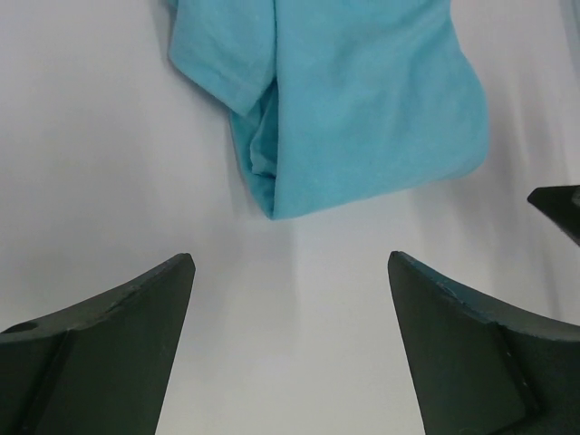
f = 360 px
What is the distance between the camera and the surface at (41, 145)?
18.3 cm

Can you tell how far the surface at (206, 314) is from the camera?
20.9 cm

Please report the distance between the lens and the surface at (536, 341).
6.0 cm

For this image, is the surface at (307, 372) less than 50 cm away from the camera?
Yep

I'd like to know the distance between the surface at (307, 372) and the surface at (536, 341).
19.0 cm

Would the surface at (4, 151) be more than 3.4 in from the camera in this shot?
Yep

